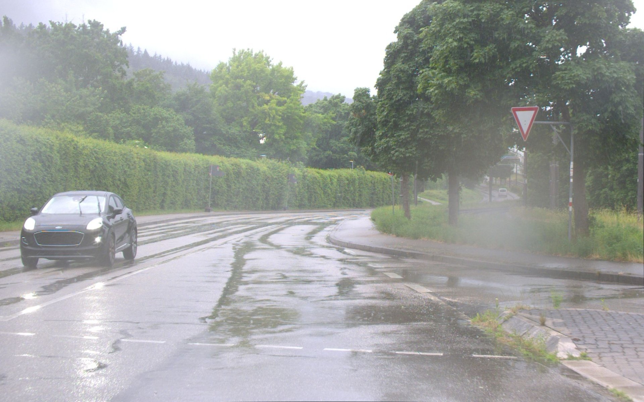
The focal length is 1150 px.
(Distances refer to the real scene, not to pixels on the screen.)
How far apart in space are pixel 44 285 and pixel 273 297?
412 centimetres

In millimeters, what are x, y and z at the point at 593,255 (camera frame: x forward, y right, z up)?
(24989, 5954, -1268)

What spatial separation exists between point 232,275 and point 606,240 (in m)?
11.7

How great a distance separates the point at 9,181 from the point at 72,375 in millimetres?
35239

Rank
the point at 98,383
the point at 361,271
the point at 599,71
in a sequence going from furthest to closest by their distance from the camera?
the point at 599,71
the point at 361,271
the point at 98,383

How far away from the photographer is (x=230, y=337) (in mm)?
11614

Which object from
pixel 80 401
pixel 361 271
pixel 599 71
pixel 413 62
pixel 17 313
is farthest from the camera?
pixel 413 62

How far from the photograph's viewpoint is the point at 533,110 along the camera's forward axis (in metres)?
24.6

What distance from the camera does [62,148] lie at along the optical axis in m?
49.6

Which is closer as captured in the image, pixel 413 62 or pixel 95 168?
pixel 413 62

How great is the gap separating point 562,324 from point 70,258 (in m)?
12.8

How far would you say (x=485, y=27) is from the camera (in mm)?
26464

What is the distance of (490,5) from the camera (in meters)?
26.5

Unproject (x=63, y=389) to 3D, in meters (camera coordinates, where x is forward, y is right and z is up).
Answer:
(8.68, -1.94, -1.44)

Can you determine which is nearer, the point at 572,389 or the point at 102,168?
the point at 572,389

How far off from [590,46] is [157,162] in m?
44.5

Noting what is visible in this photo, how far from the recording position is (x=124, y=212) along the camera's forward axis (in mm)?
24183

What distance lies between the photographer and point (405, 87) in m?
37.4

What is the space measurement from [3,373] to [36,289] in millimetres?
8049

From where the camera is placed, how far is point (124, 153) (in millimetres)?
61466

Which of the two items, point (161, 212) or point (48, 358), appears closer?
point (48, 358)

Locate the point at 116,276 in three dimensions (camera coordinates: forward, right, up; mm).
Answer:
(19389, -3425, -1336)

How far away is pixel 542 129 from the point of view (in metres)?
24.6
